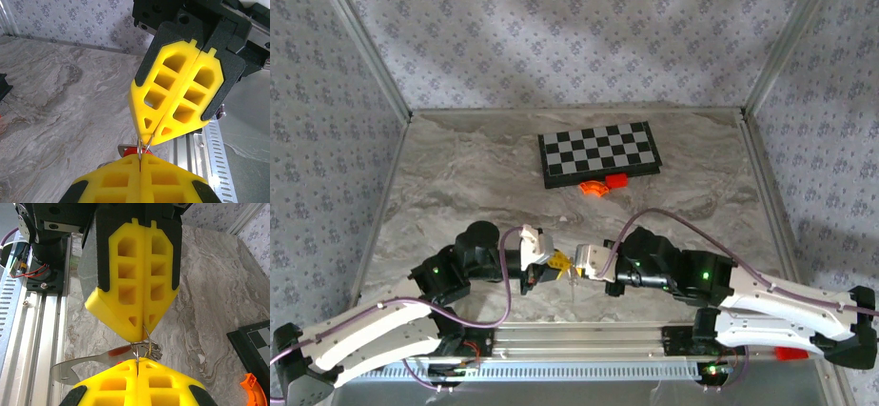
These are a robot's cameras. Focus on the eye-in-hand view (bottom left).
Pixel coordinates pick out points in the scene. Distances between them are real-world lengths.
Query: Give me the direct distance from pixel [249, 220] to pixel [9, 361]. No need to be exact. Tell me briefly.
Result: The 3D distance between pixel [249, 220] and pixel [9, 361] comes to 39 in.
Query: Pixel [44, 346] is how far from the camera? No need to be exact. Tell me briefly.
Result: Looking through the camera, pixel [44, 346] is about 12 in away.
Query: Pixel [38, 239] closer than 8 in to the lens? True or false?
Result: false
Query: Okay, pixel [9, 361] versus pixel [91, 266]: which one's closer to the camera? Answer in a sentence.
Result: Between pixel [9, 361] and pixel [91, 266], the one closer to the camera is pixel [91, 266].
